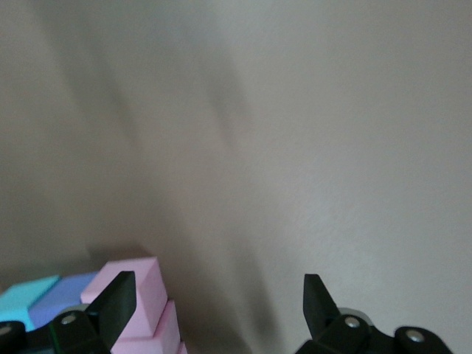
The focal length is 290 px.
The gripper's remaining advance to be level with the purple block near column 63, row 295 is one hundred thirty-six millimetres.
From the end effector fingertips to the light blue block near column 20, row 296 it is two hundred eighty-nine millimetres.
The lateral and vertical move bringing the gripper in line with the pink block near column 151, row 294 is eighty-three millimetres left and seventy-three millimetres down.
